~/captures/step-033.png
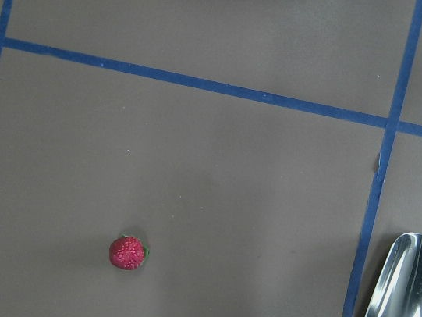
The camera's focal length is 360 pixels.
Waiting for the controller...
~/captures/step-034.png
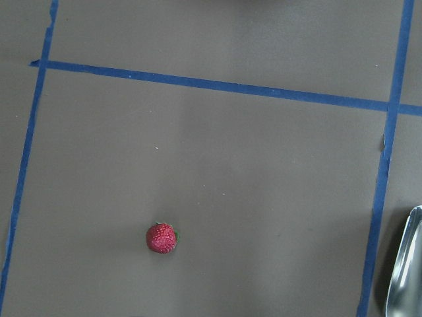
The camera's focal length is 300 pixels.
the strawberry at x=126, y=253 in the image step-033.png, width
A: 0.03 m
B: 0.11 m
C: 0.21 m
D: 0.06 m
A
